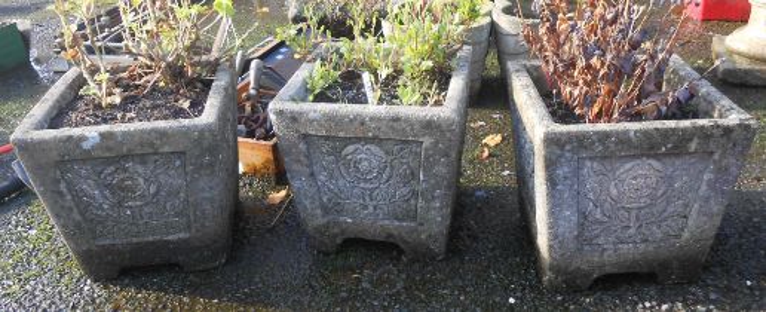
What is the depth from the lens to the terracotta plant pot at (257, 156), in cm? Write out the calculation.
Edge pixels: (238, 160), (280, 160)
Real span parallel to the image plane ~ 21.0 cm
Span in pixels = 280 - 238 = 42 px
Focal length ~ 620 px
Depth = focal length * real span / span in pixels = 620 * 21.0 / 42 = 310.0 cm
